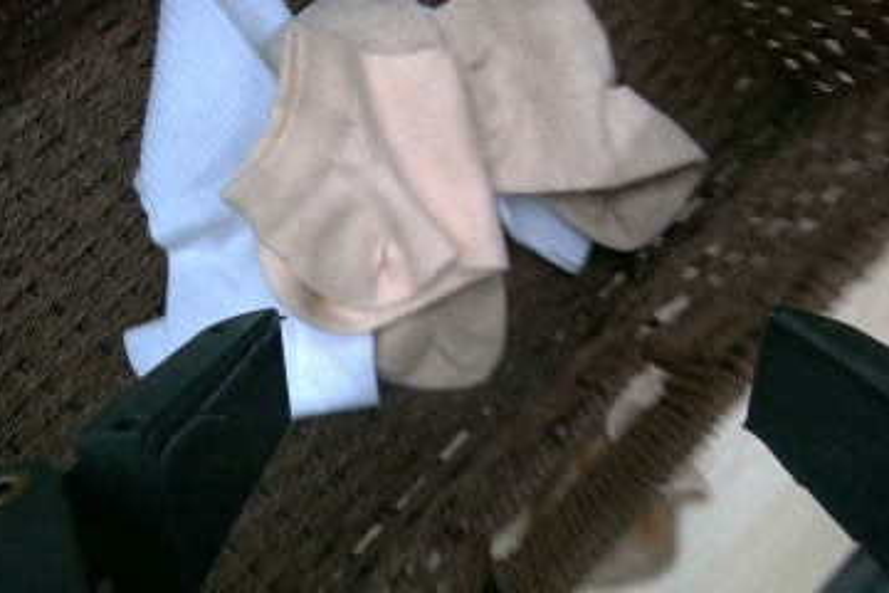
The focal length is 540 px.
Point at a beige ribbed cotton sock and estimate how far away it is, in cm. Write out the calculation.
Pixel: (359, 191)
Edges: (257, 229), (482, 170)
Size in pixels = √((482 − 257)² + (229 − 170)²) = 233 px
Physical size ≈ 8.0 cm
Distance = focal length × physical size ÷ size in pixels = 540 × 8.0 ÷ 233 = 18.5 cm
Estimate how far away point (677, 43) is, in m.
0.237
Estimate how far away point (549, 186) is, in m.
0.205
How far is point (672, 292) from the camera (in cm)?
18.6
